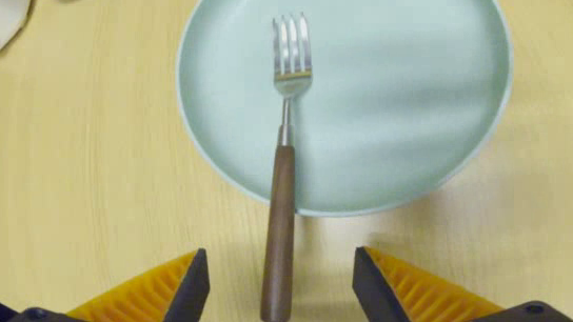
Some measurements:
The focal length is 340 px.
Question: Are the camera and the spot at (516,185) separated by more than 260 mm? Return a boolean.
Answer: false

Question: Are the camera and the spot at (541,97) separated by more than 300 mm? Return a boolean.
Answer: false

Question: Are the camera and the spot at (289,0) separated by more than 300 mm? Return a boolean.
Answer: false

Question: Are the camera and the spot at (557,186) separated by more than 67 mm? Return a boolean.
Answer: true

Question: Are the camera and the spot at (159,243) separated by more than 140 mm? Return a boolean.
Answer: true

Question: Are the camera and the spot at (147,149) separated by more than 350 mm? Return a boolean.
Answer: false

